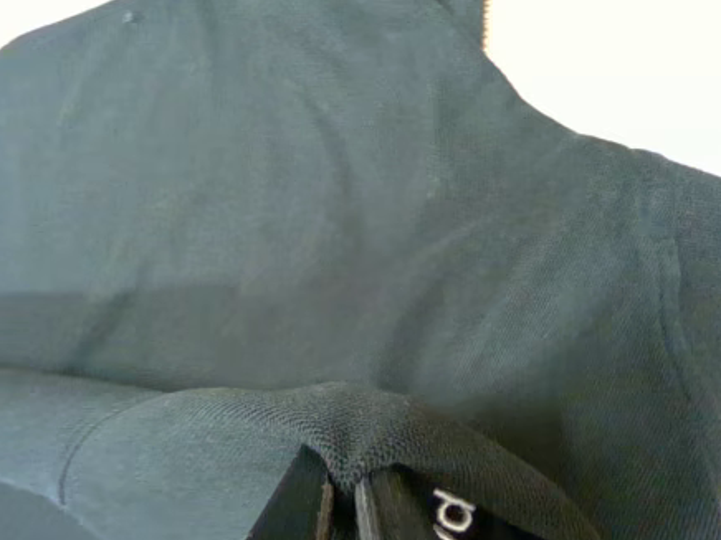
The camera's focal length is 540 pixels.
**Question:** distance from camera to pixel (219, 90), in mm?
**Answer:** 273 millimeters.

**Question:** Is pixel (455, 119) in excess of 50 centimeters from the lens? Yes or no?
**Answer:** No.

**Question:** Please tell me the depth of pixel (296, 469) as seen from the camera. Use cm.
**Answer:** 7.5 centimeters.

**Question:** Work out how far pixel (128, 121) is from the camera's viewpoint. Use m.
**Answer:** 0.294 meters.

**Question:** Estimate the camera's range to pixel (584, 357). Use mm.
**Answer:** 182 millimeters.

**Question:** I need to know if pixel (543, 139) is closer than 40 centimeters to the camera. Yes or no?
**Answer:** Yes.

